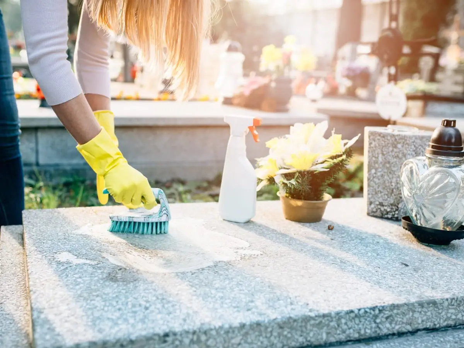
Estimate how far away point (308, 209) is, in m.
1.684
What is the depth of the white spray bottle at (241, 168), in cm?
161.7
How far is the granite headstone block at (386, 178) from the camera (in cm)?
176.7
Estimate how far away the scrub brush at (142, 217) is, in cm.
149.4
